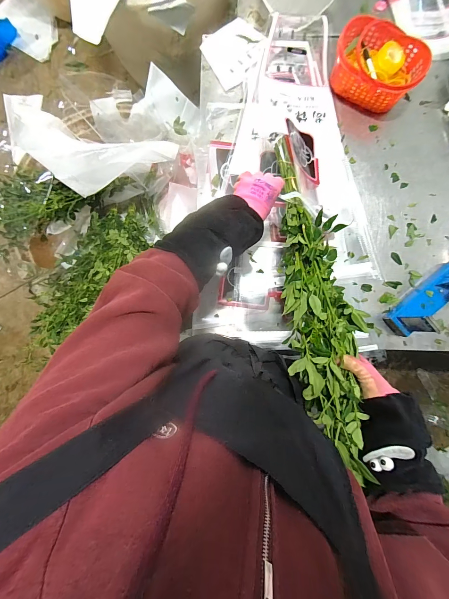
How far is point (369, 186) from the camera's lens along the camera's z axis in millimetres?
655

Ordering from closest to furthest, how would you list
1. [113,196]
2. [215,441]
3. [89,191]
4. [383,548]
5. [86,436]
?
[86,436] → [215,441] → [383,548] → [89,191] → [113,196]

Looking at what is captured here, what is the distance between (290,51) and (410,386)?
62.51 inches

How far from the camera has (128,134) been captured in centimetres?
96.9

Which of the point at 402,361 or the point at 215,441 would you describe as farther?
the point at 402,361

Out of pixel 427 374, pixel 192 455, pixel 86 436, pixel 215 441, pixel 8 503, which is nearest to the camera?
pixel 8 503

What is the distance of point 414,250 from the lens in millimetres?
649

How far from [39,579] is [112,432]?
0.073m

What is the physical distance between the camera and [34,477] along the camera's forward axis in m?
0.149

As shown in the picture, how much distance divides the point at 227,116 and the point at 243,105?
46 mm

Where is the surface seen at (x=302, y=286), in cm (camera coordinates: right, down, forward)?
(14.5, -2.5, 49.3)

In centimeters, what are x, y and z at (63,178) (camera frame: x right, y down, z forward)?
(-52.2, -39.2, 85.7)

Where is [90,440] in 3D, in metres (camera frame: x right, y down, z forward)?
(-0.088, 0.092, 0.173)

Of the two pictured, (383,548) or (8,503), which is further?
(383,548)

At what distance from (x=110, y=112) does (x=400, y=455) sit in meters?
1.178

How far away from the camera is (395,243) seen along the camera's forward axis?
0.652 metres

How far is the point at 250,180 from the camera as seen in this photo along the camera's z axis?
46.0 centimetres

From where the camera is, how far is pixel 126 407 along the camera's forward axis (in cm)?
20.5

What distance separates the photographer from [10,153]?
885mm

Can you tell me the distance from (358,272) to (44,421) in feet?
2.188

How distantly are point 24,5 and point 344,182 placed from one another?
2220 millimetres

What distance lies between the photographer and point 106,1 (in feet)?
2.858

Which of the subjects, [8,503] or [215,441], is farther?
[215,441]
